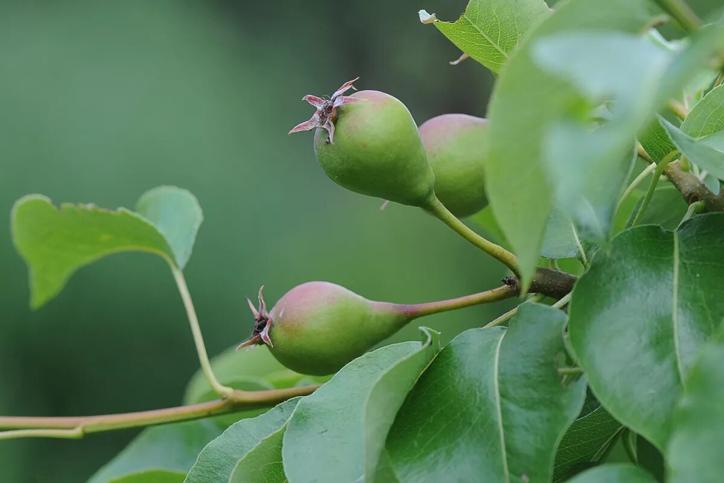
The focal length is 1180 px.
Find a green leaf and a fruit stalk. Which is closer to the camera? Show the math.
Green leaf: at (99, 235), depth ≈ 28.1 cm
Fruit stalk: at (457, 302), depth ≈ 21.8 cm
Depths: 21.8 < 28.1
Answer: fruit stalk
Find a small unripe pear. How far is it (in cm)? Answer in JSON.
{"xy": [323, 326], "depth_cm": 22.1}
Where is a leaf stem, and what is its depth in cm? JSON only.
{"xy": [198, 334], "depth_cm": 26.7}
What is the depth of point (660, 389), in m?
0.171
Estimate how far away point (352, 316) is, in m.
0.223
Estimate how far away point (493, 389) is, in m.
0.184
